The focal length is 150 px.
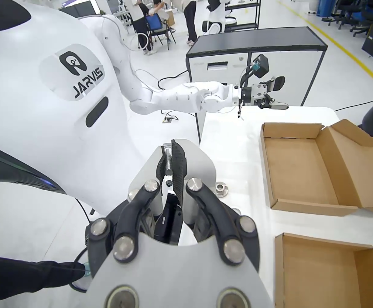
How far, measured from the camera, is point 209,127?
0.706 meters

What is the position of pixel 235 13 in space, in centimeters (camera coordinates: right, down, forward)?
(103.0, -296.8, 286.2)

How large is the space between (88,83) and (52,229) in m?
1.743

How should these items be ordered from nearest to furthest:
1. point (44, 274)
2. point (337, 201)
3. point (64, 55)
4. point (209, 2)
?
point (64, 55) < point (337, 201) < point (44, 274) < point (209, 2)

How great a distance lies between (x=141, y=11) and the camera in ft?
8.685

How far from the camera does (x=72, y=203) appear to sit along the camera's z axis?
141.0 cm

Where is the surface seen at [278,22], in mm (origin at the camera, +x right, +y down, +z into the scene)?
(2054, -2908, 2973)

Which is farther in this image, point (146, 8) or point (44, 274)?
point (146, 8)

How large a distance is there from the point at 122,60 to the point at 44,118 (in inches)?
12.37

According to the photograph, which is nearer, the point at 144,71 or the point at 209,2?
the point at 209,2

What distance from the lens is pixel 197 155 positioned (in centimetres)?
10.9

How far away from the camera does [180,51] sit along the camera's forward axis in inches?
115.06

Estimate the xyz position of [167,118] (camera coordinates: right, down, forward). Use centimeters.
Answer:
(-25.7, -43.2, 179.6)

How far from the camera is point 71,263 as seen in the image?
91.3 cm

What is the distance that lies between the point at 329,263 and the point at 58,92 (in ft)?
2.163

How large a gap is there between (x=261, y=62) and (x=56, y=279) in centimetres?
142.3

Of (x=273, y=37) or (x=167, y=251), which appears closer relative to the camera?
(x=167, y=251)

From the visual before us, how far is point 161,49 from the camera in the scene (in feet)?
10.779

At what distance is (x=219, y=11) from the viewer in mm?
1522

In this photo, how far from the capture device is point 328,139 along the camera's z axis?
1.647ft

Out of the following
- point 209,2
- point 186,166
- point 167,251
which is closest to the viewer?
point 167,251

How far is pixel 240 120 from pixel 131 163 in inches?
21.33

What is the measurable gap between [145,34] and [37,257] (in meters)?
3.930
